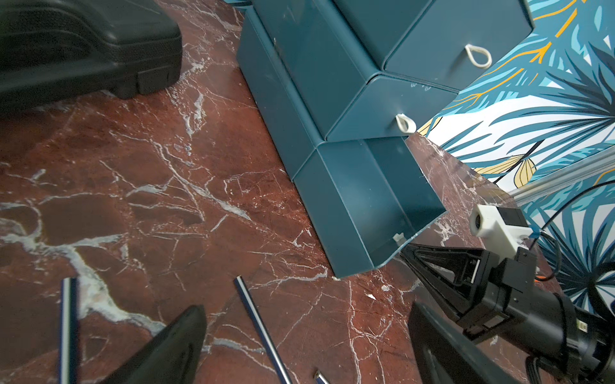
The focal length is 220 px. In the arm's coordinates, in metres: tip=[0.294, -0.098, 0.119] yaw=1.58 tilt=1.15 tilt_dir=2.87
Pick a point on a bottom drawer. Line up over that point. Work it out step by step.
Bottom drawer: at (370, 197)
Going straight down, the gripper lands at: (236, 329)
Offset right in the picture ≈ 0.168 m
Offset up in the picture ≈ 0.162 m
Picture right, in the arm's axes = (cos(yaw), sin(yaw)) = (cos(1.58), sin(1.58)) = (-0.009, 1.000)
Picture up, in the arm's axes = (-sin(yaw), cos(yaw)) = (-1.000, -0.009)
Move = offset right × picture right + offset up × picture up = 0.168 × (-0.009, 1.000) + 0.162 × (-1.000, -0.009) = (-0.164, 0.167) m
Goal = tip + move = (0.294, -0.098) + (-0.164, 0.167) = (0.130, 0.069) m
Length of the move = √((-0.164)² + 0.167²) = 0.234 m
Lined up before the move (within 0.02 m)? 0.234 ≥ 0.02, so no
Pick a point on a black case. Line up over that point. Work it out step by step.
Black case: at (77, 47)
Going straight down, the gripper lands at: (236, 329)
Offset right in the picture ≈ -0.172 m
Offset up in the picture ≈ 0.178 m
Picture right, in the arm's axes = (cos(yaw), sin(yaw)) = (cos(1.58), sin(1.58)) = (-0.009, 1.000)
Picture up, in the arm's axes = (-sin(yaw), cos(yaw)) = (-1.000, -0.009)
Move = offset right × picture right + offset up × picture up = -0.172 × (-0.009, 1.000) + 0.178 × (-1.000, -0.009) = (-0.176, -0.174) m
Goal = tip + move = (0.294, -0.098) + (-0.176, -0.174) = (0.118, -0.272) m
Length of the move = √((-0.176)² + (-0.174)²) = 0.247 m
Lined up before the move (within 0.02 m)? 0.247 ≥ 0.02, so no
